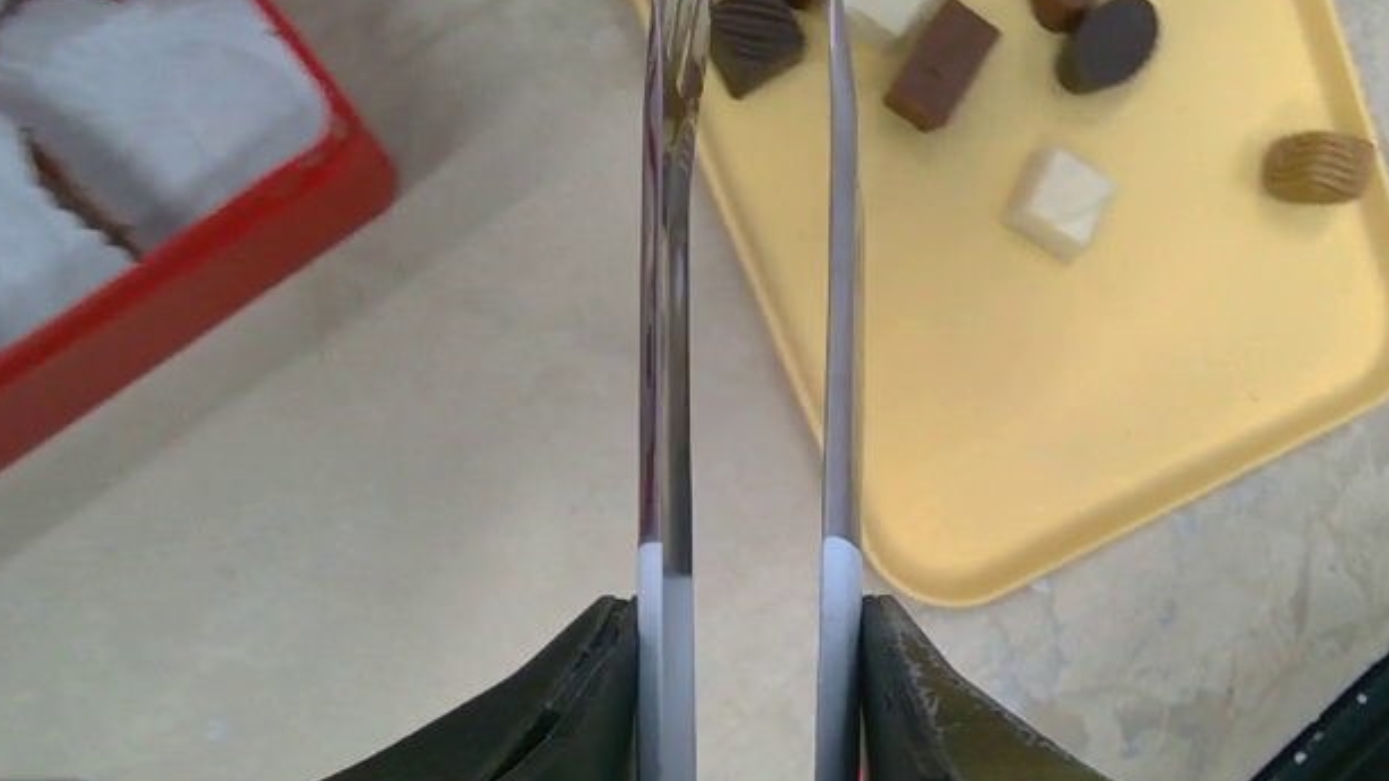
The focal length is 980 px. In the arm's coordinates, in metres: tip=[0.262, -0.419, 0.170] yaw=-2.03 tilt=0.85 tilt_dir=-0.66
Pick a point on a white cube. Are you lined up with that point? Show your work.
White cube: pixel (1061, 198)
Where the gripper would land if lowered vertically: (664, 534)
Error right in the picture ~ 0.121 m
Error up in the picture ~ 0.105 m
Picture right, in the arm's axes = (cos(yaw), sin(yaw)) = (cos(-2.03), sin(-2.03)) = (-0.443, -0.896)
Picture up, in the arm's axes = (-sin(yaw), cos(yaw)) = (0.896, -0.443)
Move = error right * picture right + error up * picture up = 0.121 * (-0.443, -0.896) + 0.105 * (0.896, -0.443) = (0.040, -0.155) m
Goal = tip + move = (0.262, -0.419) + (0.040, -0.155) = (0.302, -0.574) m
Distance to move = sqrt(0.040**2 + (-0.155)**2) = 0.160 m
Lined up (within 0.02 m)? 0.160 >= 0.02, so no
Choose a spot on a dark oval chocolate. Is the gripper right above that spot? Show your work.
Dark oval chocolate: pixel (1113, 44)
Where the gripper would land if lowered vertically: (664, 534)
Error right in the picture ~ 0.136 m
Error up in the picture ~ 0.152 m
Picture right, in the arm's axes = (cos(yaw), sin(yaw)) = (cos(-2.03), sin(-2.03)) = (-0.443, -0.896)
Picture up, in the arm's axes = (-sin(yaw), cos(yaw)) = (0.896, -0.443)
Move = error right * picture right + error up * picture up = 0.136 * (-0.443, -0.896) + 0.152 * (0.896, -0.443) = (0.076, -0.189) m
Goal = tip + move = (0.262, -0.419) + (0.076, -0.189) = (0.338, -0.608) m
Distance to move = sqrt(0.076**2 + (-0.189)**2) = 0.204 m
Lined up (within 0.02 m)? 0.204 >= 0.02, so no
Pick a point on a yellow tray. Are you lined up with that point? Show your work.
Yellow tray: pixel (1088, 384)
Where the gripper would land if lowered vertically: (664, 534)
Error right in the picture ~ 0.140 m
Error up in the picture ~ 0.048 m
Picture right, in the arm's axes = (cos(yaw), sin(yaw)) = (cos(-2.03), sin(-2.03)) = (-0.443, -0.896)
Picture up, in the arm's axes = (-sin(yaw), cos(yaw)) = (0.896, -0.443)
Move = error right * picture right + error up * picture up = 0.140 * (-0.443, -0.896) + 0.048 * (0.896, -0.443) = (-0.019, -0.147) m
Goal = tip + move = (0.262, -0.419) + (-0.019, -0.147) = (0.243, -0.566) m
Distance to move = sqrt((-0.019)**2 + (-0.147)**2) = 0.148 m
Lined up (within 0.02 m)? 0.148 >= 0.02, so no
